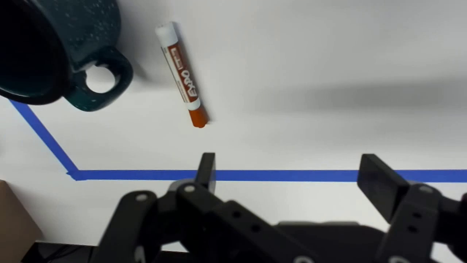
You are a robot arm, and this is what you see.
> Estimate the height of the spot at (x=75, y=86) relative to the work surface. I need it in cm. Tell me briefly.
Its height is 7.4 centimetres.
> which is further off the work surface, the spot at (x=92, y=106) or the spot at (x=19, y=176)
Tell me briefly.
The spot at (x=92, y=106) is higher.
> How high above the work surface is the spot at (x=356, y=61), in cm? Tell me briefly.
It's 0.0 centimetres up.
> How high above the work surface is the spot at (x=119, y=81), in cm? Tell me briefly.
Its height is 3.4 centimetres.
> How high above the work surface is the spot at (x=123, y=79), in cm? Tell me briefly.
It's 3.1 centimetres up.
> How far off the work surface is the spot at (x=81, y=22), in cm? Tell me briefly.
Its height is 5.2 centimetres.
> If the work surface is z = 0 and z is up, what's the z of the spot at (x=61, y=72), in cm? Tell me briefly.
It's 8.2 centimetres up.
